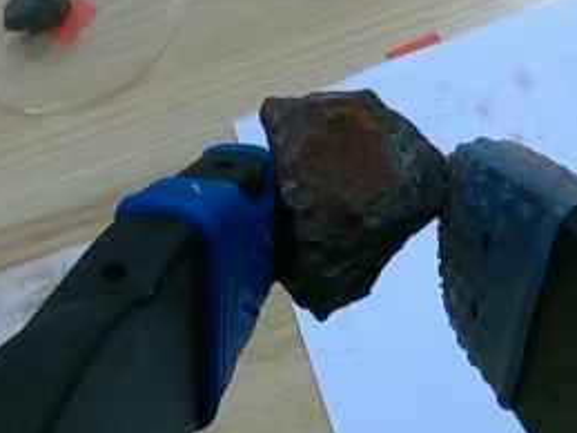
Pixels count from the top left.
How wide must the gripper open to fit around the dark reddish-brown mineral at (359,175)?
0.9 inches.
From where this photo was taken, how far away is the dark reddish-brown mineral at (359,175)?
4.9 inches.
